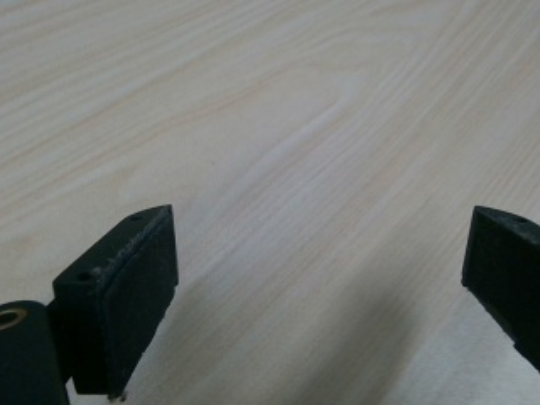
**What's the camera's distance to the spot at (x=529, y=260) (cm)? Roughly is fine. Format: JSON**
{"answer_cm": 7}

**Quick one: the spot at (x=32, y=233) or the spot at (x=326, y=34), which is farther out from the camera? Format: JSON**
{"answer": "spot at (x=326, y=34)"}

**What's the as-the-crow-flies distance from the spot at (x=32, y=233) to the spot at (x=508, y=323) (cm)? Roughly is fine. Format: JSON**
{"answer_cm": 14}

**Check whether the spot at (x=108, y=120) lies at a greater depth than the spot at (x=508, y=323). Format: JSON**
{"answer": true}

